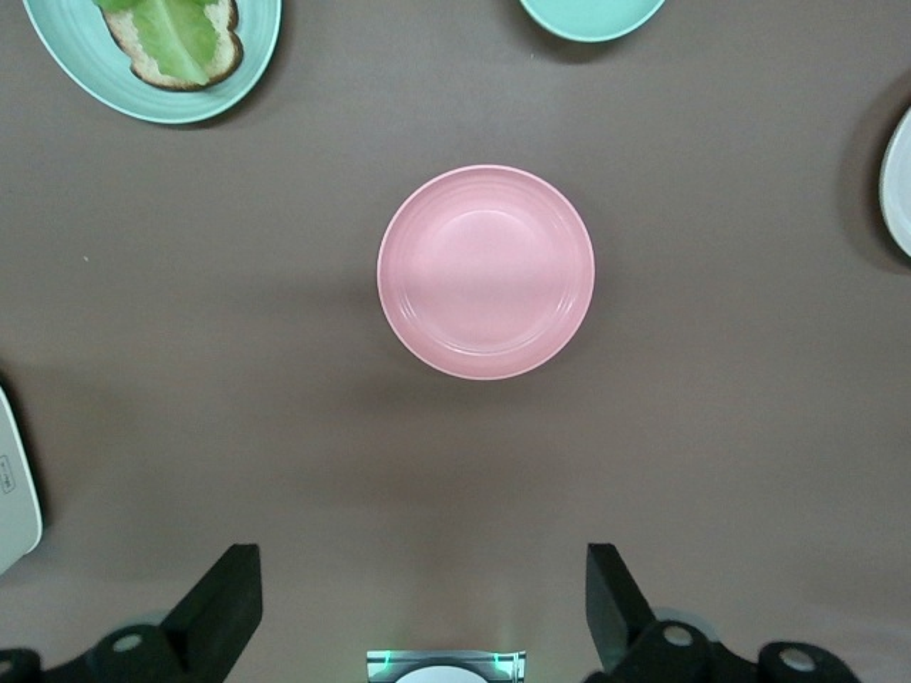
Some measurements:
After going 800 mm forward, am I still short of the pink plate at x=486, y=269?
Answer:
No.
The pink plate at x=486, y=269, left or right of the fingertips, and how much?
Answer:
Right 34 mm.
